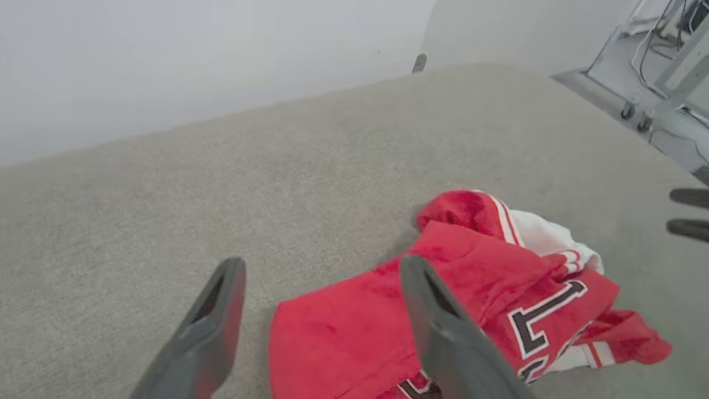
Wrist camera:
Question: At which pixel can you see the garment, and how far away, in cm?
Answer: column 372, row 363, 21.2 cm

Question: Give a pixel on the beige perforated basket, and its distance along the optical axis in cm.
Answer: Not in frame.

